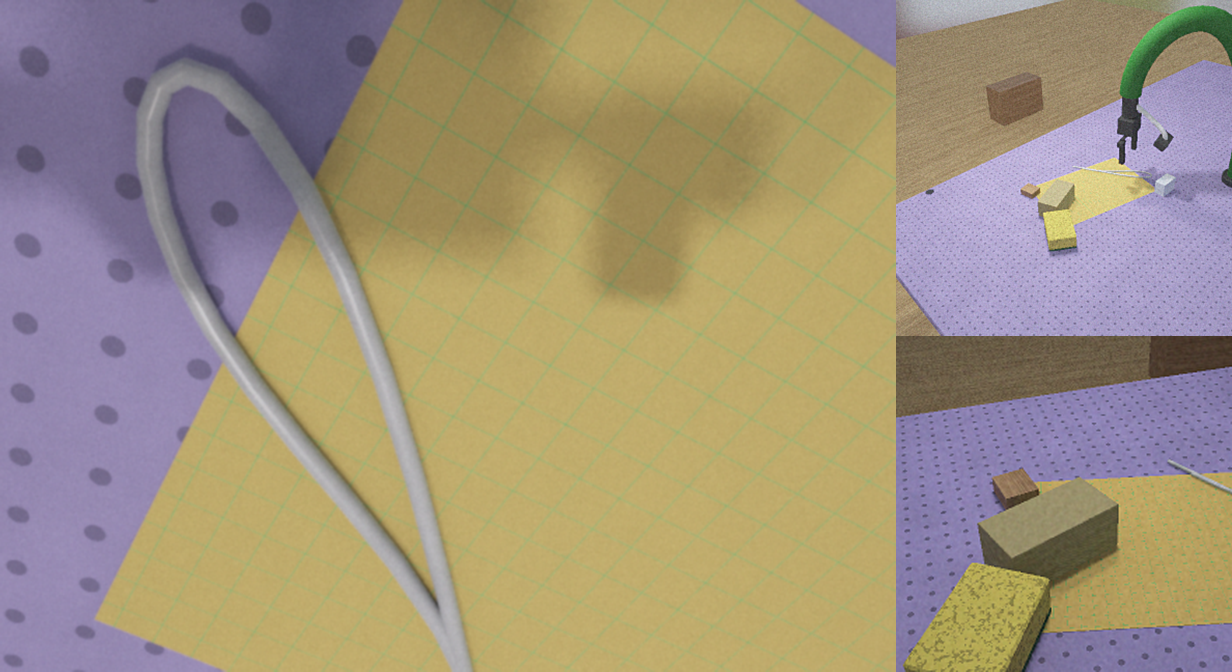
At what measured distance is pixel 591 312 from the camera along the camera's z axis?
177 mm

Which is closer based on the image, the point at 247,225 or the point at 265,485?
the point at 247,225

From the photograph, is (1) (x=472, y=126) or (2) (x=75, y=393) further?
(2) (x=75, y=393)

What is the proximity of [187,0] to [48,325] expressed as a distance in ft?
0.262

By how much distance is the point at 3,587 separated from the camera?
228 mm

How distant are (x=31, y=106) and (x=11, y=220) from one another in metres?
0.026

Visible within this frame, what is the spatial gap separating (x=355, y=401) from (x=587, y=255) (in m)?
0.062

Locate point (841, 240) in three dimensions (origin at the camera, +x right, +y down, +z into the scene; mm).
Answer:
(78, -19, 166)

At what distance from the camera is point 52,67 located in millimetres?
157

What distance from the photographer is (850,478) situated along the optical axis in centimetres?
19.5

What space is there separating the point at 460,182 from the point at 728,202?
5.3 centimetres

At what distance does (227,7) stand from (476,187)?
0.184ft

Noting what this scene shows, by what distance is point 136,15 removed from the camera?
0.499 feet

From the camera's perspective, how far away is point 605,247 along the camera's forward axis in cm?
16.9

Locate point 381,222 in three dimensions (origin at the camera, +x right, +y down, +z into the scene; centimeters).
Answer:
(-1.3, -2.3, 16.9)

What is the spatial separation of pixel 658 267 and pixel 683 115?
0.031 meters

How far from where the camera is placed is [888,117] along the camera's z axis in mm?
153

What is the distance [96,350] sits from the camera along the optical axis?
189mm

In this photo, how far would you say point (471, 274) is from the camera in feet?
0.570

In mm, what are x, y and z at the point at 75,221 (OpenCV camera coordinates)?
(-77, -24, 173)
